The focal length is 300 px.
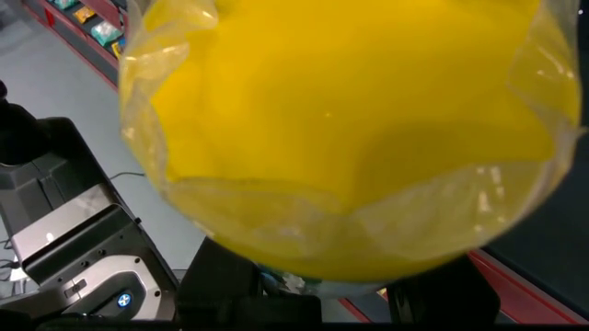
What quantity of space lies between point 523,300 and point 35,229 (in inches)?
24.07

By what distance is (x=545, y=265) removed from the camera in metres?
0.254

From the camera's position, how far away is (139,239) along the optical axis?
466 millimetres

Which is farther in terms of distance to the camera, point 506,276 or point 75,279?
point 75,279

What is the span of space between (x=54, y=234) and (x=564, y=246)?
2.015 feet

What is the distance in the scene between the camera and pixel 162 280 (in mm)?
424

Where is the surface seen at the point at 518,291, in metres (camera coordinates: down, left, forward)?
(0.106, -0.191, 0.258)

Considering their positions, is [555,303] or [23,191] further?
[23,191]

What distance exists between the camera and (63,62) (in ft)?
6.652

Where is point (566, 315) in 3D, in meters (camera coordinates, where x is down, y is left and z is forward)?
(0.117, -0.215, 0.241)

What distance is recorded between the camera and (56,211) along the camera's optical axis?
1.526ft

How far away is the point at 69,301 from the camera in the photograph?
40.5cm

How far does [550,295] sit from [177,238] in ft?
4.442

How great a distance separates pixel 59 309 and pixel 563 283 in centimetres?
55.2

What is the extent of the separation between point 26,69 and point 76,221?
89.72 inches

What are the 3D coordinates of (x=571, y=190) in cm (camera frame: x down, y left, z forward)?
(2.2, -25.7, 28.1)

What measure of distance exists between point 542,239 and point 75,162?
64.2cm

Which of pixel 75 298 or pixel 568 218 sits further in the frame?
pixel 75 298

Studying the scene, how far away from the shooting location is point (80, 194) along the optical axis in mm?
481

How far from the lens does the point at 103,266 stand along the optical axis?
43.3 cm

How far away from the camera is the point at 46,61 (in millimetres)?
2052
